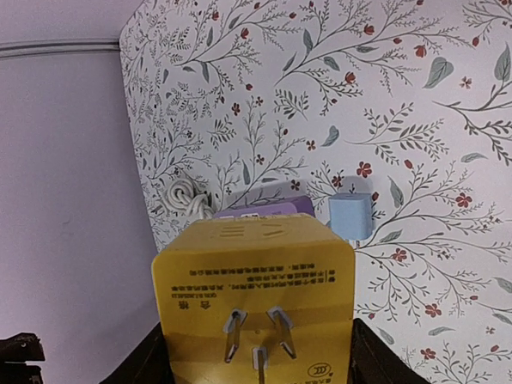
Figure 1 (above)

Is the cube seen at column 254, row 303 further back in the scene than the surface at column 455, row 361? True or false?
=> false
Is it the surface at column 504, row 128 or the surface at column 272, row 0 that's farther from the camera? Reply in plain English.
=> In this photo, of the surface at column 504, row 128 and the surface at column 272, row 0, the more distant one is the surface at column 272, row 0.
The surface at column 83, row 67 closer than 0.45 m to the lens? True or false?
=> false
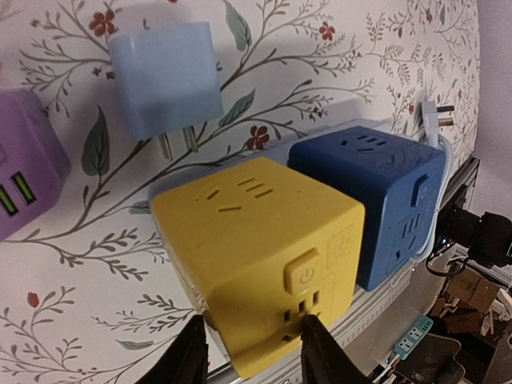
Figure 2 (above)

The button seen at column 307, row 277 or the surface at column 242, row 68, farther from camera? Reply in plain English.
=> Checking the button seen at column 307, row 277 against the surface at column 242, row 68, the farther from the camera turns out to be the surface at column 242, row 68.
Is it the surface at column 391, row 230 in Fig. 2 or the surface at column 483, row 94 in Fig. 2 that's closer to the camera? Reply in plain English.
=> For the surface at column 391, row 230 in Fig. 2 versus the surface at column 483, row 94 in Fig. 2, closer to the camera is the surface at column 391, row 230 in Fig. 2.
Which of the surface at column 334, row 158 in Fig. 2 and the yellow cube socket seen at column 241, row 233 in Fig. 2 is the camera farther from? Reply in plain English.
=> Ranking the surface at column 334, row 158 in Fig. 2 and the yellow cube socket seen at column 241, row 233 in Fig. 2 by depth, the farther comes out as the surface at column 334, row 158 in Fig. 2.
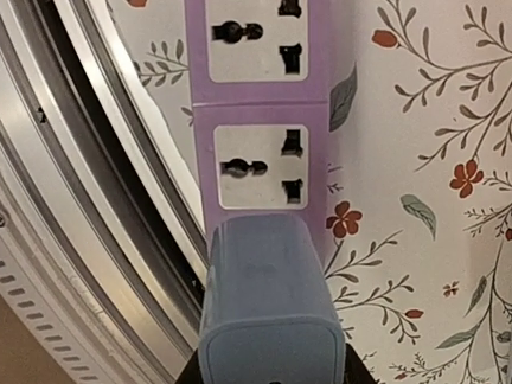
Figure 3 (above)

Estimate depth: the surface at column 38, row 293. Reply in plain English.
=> The z-distance from the camera to the surface at column 38, row 293 is 0.233 m.
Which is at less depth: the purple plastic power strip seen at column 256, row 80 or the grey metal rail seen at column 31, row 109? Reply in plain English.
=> Between the purple plastic power strip seen at column 256, row 80 and the grey metal rail seen at column 31, row 109, the lens is nearest to the purple plastic power strip.
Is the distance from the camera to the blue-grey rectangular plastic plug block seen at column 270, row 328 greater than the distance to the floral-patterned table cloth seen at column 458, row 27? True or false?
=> false
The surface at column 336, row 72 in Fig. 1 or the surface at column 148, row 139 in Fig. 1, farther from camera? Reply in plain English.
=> Seen from the camera, of the surface at column 336, row 72 in Fig. 1 and the surface at column 148, row 139 in Fig. 1 the further one is the surface at column 148, row 139 in Fig. 1.
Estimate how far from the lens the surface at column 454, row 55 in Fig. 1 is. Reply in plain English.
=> From where the picture was taken, the surface at column 454, row 55 in Fig. 1 is about 0.191 m away.
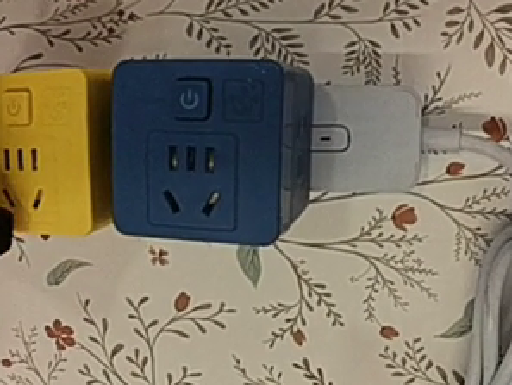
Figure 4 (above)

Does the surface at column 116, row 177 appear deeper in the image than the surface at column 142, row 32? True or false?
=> false
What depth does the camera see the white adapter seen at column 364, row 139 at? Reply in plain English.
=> The white adapter seen at column 364, row 139 is at a depth of 0.243 m.
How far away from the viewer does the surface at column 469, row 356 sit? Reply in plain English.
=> Along the camera's viewing axis, the surface at column 469, row 356 is 0.250 m out.
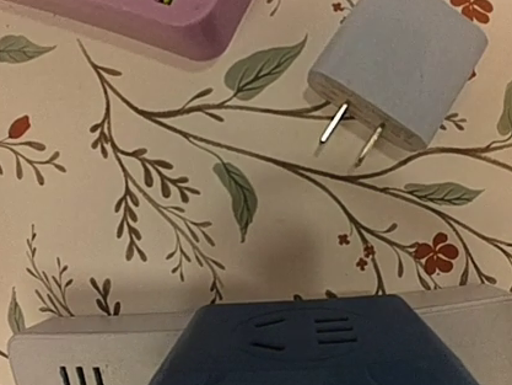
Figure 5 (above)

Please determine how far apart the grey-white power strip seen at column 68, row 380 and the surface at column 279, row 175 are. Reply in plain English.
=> The actual distance between the grey-white power strip seen at column 68, row 380 and the surface at column 279, row 175 is close to 0.098 m.
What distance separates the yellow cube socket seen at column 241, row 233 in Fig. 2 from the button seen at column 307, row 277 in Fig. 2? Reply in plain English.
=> As the crow flies, the yellow cube socket seen at column 241, row 233 in Fig. 2 to the button seen at column 307, row 277 in Fig. 2 is 0.024 m.
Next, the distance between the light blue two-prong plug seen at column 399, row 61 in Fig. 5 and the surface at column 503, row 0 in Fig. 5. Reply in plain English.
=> The 3D distance between the light blue two-prong plug seen at column 399, row 61 in Fig. 5 and the surface at column 503, row 0 in Fig. 5 comes to 0.072 m.
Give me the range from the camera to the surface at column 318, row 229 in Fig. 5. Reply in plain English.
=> The surface at column 318, row 229 in Fig. 5 sits 0.139 m from the camera.
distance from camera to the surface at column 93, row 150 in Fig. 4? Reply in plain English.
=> The surface at column 93, row 150 in Fig. 4 lies at roughly 0.201 m from the camera.
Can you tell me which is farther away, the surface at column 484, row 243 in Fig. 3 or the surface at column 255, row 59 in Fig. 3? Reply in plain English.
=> Comparing how far the surface at column 484, row 243 in Fig. 3 and the surface at column 255, row 59 in Fig. 3 are from the camera, the farther is the surface at column 484, row 243 in Fig. 3.
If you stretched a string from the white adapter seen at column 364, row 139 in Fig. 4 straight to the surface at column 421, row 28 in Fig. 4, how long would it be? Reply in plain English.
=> The distance from the white adapter seen at column 364, row 139 in Fig. 4 to the surface at column 421, row 28 in Fig. 4 is 0.058 m.
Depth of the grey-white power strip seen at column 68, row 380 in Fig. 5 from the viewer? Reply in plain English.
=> From the lens, the grey-white power strip seen at column 68, row 380 in Fig. 5 is about 0.117 m away.
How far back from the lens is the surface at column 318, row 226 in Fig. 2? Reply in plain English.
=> From where the picture was taken, the surface at column 318, row 226 in Fig. 2 is about 0.077 m away.
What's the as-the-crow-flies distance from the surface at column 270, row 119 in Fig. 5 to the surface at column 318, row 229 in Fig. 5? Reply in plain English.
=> The surface at column 318, row 229 in Fig. 5 lies at a distance from the surface at column 270, row 119 in Fig. 5 of about 0.040 m.
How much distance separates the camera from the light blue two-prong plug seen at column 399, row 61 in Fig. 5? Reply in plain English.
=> The estimated depth of the light blue two-prong plug seen at column 399, row 61 in Fig. 5 from the camera is 0.111 m.
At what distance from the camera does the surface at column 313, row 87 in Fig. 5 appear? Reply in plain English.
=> The estimated depth of the surface at column 313, row 87 in Fig. 5 from the camera is 0.134 m.
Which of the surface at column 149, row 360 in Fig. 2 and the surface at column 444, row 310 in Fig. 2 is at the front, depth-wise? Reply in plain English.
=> Comparing the surface at column 149, row 360 in Fig. 2 and the surface at column 444, row 310 in Fig. 2, the smaller distance from the camera belongs to the surface at column 149, row 360 in Fig. 2.
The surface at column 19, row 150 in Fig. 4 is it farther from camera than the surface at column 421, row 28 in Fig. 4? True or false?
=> false
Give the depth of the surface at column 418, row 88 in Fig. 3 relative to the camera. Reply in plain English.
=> The surface at column 418, row 88 in Fig. 3 appears at a camera distance of 0.159 m.
